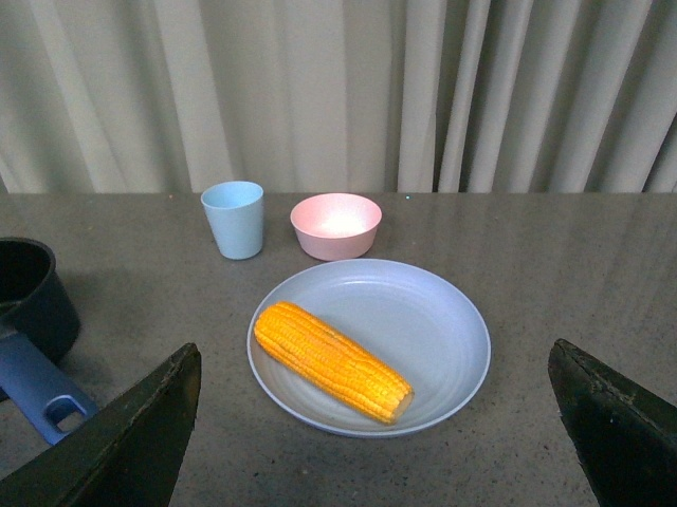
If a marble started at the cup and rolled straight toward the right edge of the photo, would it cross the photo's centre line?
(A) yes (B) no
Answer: (A)
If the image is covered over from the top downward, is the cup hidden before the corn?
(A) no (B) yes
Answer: (B)
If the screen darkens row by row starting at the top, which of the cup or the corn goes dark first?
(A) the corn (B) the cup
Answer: (B)
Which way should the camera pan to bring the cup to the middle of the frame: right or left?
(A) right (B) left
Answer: (B)
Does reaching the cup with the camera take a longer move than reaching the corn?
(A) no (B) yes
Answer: (B)
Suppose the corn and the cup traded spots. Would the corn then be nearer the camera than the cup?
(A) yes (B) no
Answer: (B)
